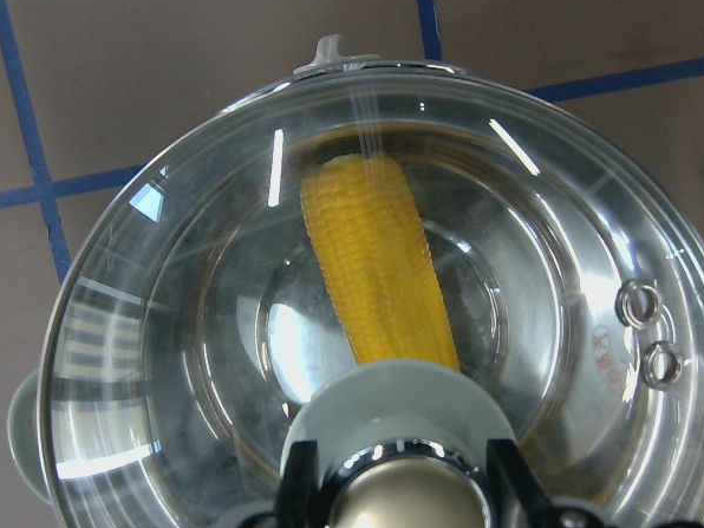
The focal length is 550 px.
What distance separates the spot at pixel (526, 526) from the camera? 11.8 centimeters
Is the spot at pixel (410, 39) more distant from the camera than 50 centimeters? Nope
Camera distance of the spot at pixel (15, 441)? 22.1 centimeters
How much distance separates the camera from the spot at pixel (124, 464)? 21.2 centimeters
How far do you reckon the spot at pixel (526, 526) is from the spot at pixel (212, 268)? 16.4 centimeters
